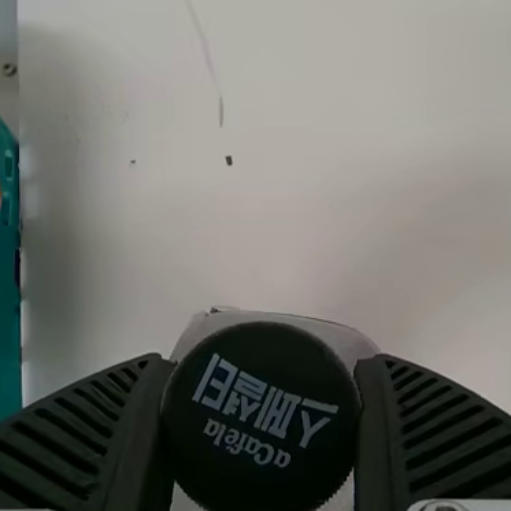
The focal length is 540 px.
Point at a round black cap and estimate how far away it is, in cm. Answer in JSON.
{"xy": [260, 404], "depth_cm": 10.3}
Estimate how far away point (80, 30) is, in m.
0.35
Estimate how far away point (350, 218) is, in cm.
32.3
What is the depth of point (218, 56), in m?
0.35
